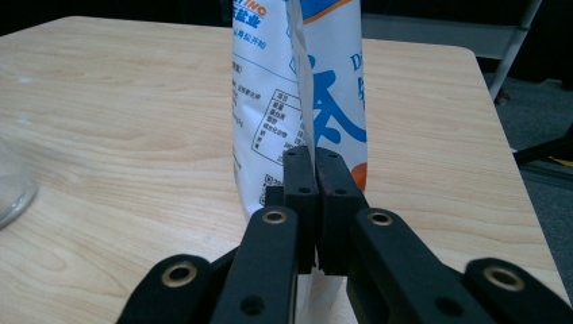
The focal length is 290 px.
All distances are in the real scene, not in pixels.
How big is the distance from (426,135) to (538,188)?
1.148 metres

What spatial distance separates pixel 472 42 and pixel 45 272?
5.541 ft

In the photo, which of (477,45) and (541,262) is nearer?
(541,262)

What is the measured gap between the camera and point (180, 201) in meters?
0.217

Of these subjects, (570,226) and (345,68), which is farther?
(570,226)

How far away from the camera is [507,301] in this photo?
5.1 cm

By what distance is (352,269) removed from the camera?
0.076 m

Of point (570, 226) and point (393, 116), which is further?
point (570, 226)

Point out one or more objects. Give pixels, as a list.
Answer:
- bag (297, 101)

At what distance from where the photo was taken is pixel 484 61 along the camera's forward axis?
4.754 feet

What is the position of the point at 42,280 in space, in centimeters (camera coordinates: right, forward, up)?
(-14.4, 17.2, -7.0)

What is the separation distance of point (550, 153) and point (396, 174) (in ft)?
4.042

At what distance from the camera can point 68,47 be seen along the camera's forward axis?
0.481 metres

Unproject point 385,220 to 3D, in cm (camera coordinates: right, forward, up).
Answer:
(2.5, 7.3, -1.5)

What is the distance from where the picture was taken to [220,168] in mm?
245

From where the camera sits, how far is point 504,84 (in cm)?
166.7

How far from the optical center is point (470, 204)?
8.18 inches

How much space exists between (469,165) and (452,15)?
4.685ft
